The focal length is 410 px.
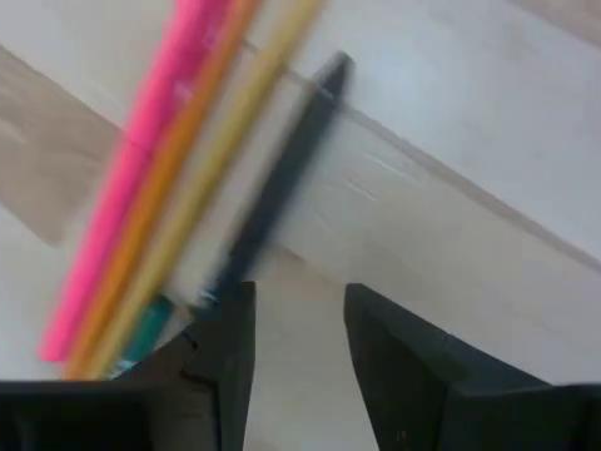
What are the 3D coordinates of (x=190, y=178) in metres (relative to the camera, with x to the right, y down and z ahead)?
(-0.034, -0.015, 0.123)

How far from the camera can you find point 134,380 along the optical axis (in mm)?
56

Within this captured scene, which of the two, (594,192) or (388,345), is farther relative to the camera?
(594,192)

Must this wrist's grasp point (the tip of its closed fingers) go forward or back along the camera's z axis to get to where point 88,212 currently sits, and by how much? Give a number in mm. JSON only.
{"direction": "forward", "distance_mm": 19}

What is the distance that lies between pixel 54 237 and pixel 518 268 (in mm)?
143

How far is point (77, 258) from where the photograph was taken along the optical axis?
128 mm

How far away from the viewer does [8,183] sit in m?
0.132

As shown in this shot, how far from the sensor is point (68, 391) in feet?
0.107

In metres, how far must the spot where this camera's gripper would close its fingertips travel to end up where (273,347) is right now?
0.023

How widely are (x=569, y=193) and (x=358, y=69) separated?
65mm

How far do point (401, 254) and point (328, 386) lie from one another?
0.145 ft

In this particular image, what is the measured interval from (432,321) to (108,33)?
134 millimetres

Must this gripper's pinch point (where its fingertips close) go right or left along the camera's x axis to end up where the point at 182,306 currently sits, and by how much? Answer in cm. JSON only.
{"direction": "left", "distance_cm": 3.7}

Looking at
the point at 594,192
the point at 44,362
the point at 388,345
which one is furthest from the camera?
the point at 44,362

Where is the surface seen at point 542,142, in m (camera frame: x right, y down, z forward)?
(0.063, -0.022, 0.112)

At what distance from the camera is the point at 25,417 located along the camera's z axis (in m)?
0.033

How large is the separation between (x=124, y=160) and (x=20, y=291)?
0.063 metres

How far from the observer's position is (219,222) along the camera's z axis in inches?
4.84

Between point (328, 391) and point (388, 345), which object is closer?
point (388, 345)

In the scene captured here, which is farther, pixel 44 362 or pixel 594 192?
pixel 44 362

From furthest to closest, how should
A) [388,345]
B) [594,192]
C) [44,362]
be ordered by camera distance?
[44,362]
[594,192]
[388,345]

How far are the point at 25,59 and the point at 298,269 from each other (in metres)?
0.117

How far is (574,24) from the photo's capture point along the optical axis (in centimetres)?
11.1

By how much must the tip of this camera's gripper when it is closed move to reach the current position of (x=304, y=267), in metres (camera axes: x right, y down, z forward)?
(0.001, -0.007, 0.011)

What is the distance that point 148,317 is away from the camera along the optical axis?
12.4cm

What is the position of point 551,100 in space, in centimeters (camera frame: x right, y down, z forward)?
(6.5, -3.3, 11.2)

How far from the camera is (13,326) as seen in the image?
13.3 cm
